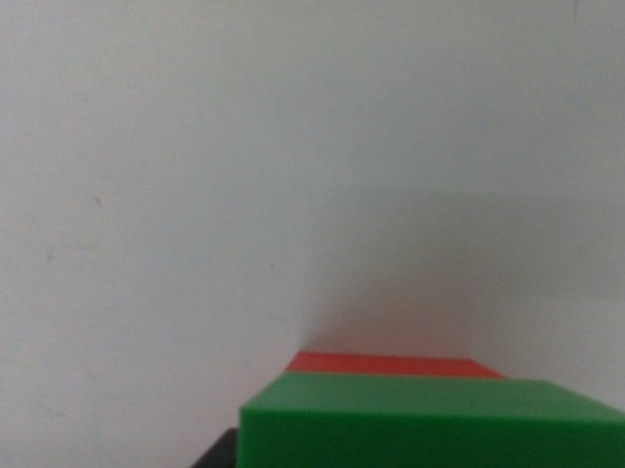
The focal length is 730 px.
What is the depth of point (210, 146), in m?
0.198
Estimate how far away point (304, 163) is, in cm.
20.0
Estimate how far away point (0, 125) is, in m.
0.195
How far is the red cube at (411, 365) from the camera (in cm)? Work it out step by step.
True span: about 5.4 cm
Opposite edges: (291, 361), (488, 368)
Span in the image = sqrt((488 - 291)^2 + (368 - 361)^2) = 197 px
Depth = focal length * true span / span in the image = 730 * 5.4 / 197 = 20.0 cm
